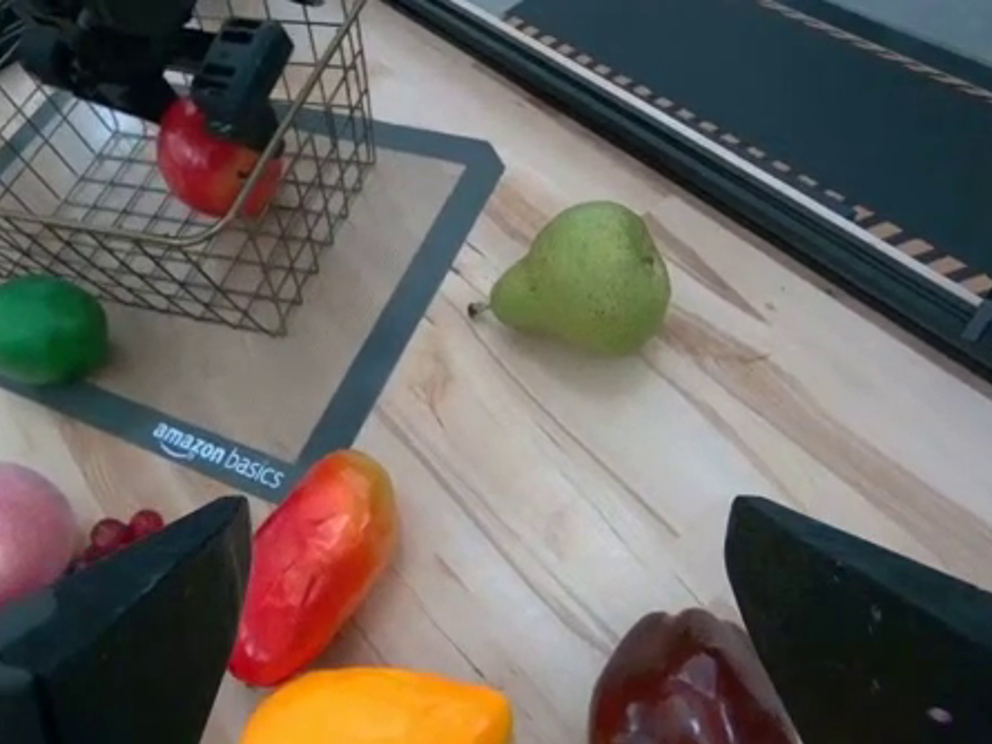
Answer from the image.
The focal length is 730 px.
In terms of the image's left and right, which way does the matte green pear go to reach the red fruit @ x=206, y=165?
Answer:
left
Is the measured width of the matte green pear above 0.039 metres? Yes or no?
Answer:
yes
If someone slid the matte green pear over to the red fruit @ x=206, y=165, would it travel up or down in the frame?
Answer:
up
